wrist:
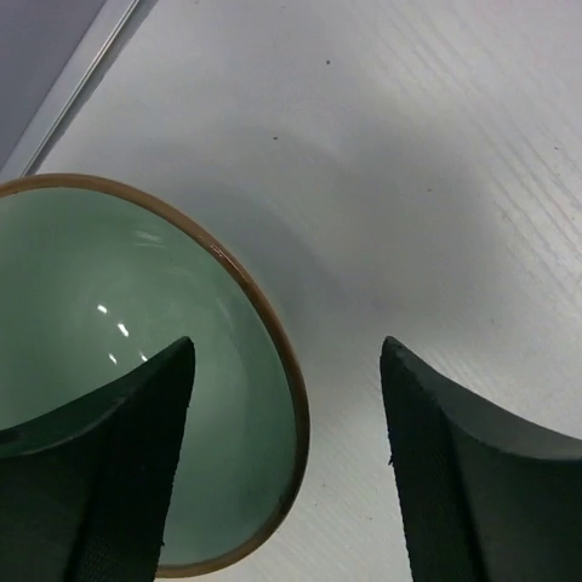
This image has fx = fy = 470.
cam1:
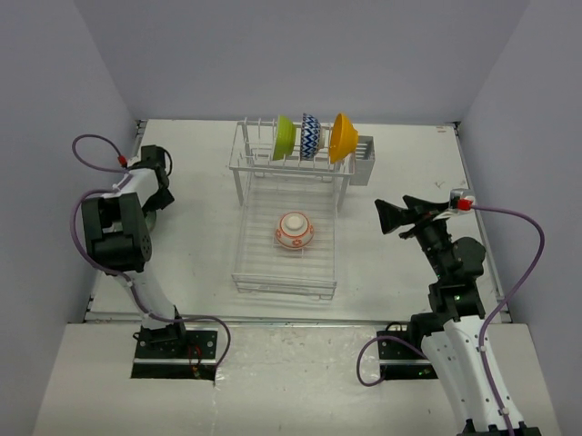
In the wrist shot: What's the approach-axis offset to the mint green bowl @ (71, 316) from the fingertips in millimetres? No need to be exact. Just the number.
24

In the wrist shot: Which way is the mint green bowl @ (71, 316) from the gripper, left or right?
left

